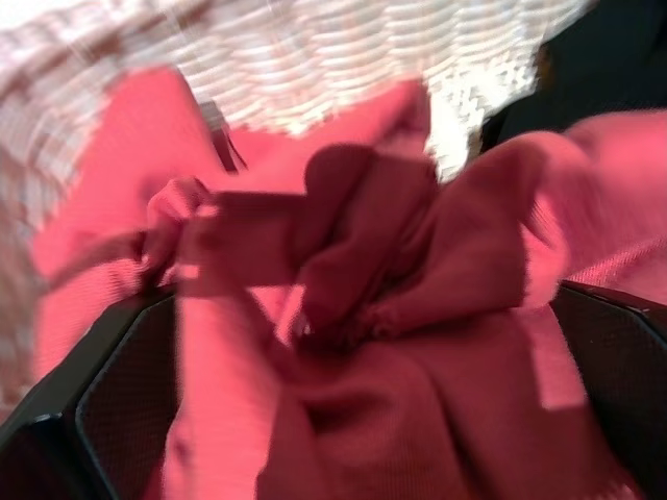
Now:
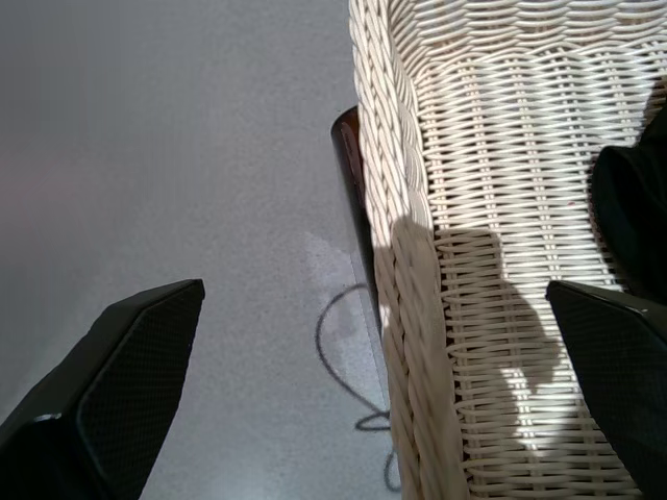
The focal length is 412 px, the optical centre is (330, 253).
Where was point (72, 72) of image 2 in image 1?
out of view
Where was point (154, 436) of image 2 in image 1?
on the gripper
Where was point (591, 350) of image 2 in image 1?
on the gripper
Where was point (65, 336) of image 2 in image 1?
out of view
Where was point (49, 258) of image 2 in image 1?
out of view
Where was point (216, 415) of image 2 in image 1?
out of view
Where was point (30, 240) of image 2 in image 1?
out of view
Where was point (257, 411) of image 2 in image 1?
out of view
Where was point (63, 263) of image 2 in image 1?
out of view
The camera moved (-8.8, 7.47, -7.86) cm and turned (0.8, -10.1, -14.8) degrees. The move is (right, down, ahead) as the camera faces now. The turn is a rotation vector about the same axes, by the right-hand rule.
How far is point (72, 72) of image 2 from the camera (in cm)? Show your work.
Match in image 1: out of view, so can't triangulate
Depth by eye ~ 77.9 cm
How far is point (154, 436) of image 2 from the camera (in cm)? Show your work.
Match in image 1: it moves with the camera, so can't triangulate
Depth by eye ~ 8.4 cm
